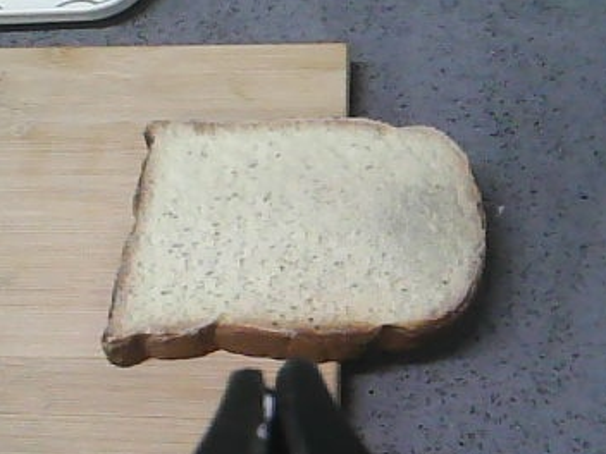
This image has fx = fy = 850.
Determine whether pixel column 345, row 64 is located at a distance greater than 70 centimetres from the camera. Format: JSON
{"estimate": false}

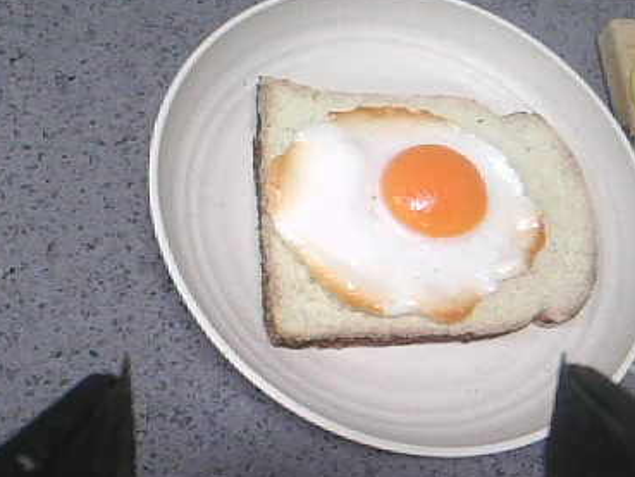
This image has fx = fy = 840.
Determine whether pixel column 62, row 383 is located at a distance greater than 40 centimetres from the camera. Format: JSON
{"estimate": false}

